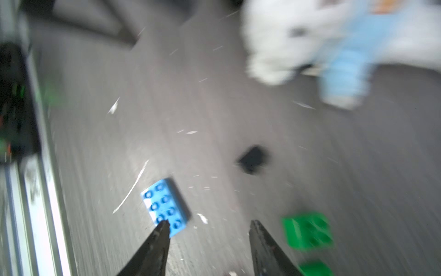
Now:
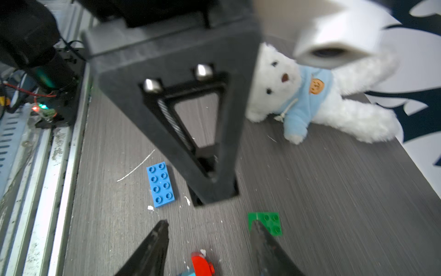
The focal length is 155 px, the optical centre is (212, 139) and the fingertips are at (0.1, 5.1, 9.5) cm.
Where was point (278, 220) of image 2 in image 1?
[326, 225]
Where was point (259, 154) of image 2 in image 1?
[288, 134]
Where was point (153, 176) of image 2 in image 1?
[152, 204]
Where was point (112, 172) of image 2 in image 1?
[104, 203]
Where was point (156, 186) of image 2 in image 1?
[158, 215]
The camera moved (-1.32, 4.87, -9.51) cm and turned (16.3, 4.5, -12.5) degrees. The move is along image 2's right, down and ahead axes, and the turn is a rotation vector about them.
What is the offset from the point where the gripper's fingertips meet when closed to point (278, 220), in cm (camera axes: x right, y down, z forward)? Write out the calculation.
In image 1: (326, 225)
Lens distortion: small
With the camera's turn undone = (326, 225) rotated by (-16.3, -4.5, 12.5) degrees = (304, 317)
Parallax in y = 317 − 220 = 97 px
Pixels from centre = 317 − 139 = 178 px
Depth = (focal length × move down − pixels from centre × move ahead) / parallax = (155 × 4.87 − 178 × (-9.51)) / 97 = (754.85 − (-1692.78)) / 97 = 2447.63 / 97 = 25.2 cm
Right of the camera ≈ 10.8 cm
Down from the camera ≈ 12.3 cm
Offset = (right, down, depth) − fingertips = (10.8, 12.3, 25.2) − (0.1, 5.1, 9.5) = (10.7, 7.2, 15.7) cm
Between the fingers? no
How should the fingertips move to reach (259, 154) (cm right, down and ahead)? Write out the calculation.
In image 1: (288, 134)
Lens distortion: small
With the camera's turn undone = (288, 134) rotated by (-16.3, -4.5, 12.5) degrees = (271, 194)
Parallax in y = 194 − 154 = 40 px
Pixels from centre = 194 − 139 = 55 px
Depth = (focal length × move down − pixels from centre × move ahead) / parallax = (155 × 4.87 − 55 × (-9.51)) / 40 = (754.85 − (-523.05)) / 40 = 1277.9 / 40 = 31.9 cm
Right of the camera = (x − centre x) × depth / focal length = (259 − 212) × 31.9 / 155 = 9.7 cm
Down from the camera = (y − centre y) × depth / focal length = (154 − 139) × 31.9 / 155 = 3.1 cm
Offset = (right, down, depth) − fingertips = (9.7, 3.1, 31.9) − (0.1, 5.1, 9.5) = (9.6, -2.0, 22.4) cm
Between the fingers? no
